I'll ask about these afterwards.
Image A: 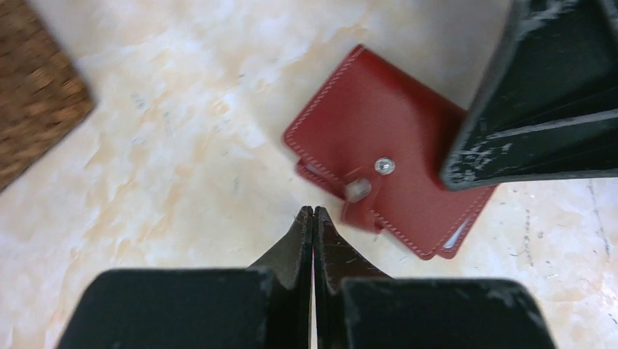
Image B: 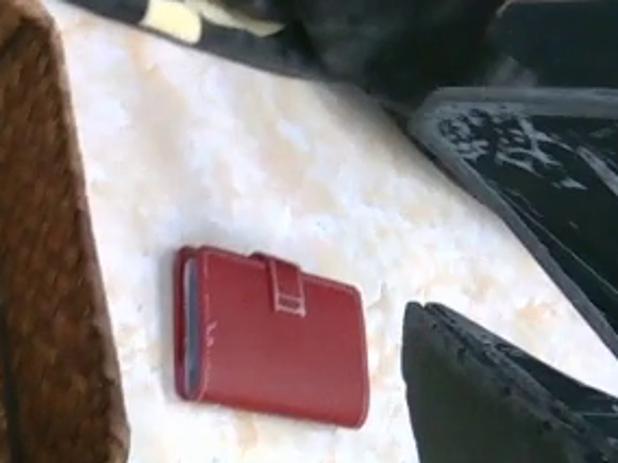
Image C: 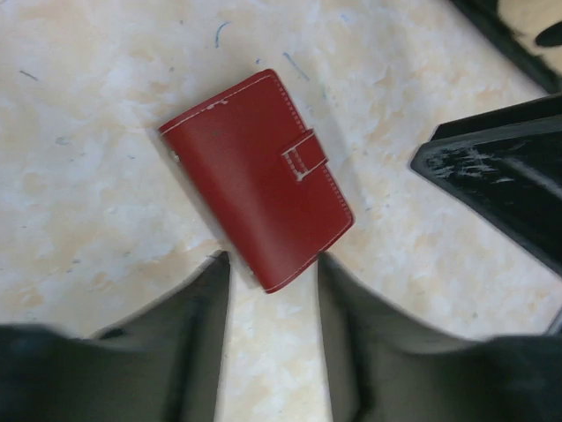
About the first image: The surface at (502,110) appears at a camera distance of 123 mm.
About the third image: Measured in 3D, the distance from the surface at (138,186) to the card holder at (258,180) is 61 mm.
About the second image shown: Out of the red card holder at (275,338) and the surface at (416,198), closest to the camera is the red card holder at (275,338).
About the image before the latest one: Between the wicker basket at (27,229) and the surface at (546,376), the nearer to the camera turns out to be the surface at (546,376).
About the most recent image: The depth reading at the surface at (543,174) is 141 mm.
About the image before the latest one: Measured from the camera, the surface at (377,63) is 560 mm away.
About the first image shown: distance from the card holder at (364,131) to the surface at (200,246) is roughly 122 mm
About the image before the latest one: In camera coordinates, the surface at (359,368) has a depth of 485 mm.
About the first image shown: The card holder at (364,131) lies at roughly 166 mm from the camera.
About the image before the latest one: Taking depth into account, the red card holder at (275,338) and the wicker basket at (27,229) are 143 mm apart.
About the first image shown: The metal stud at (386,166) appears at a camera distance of 165 mm.
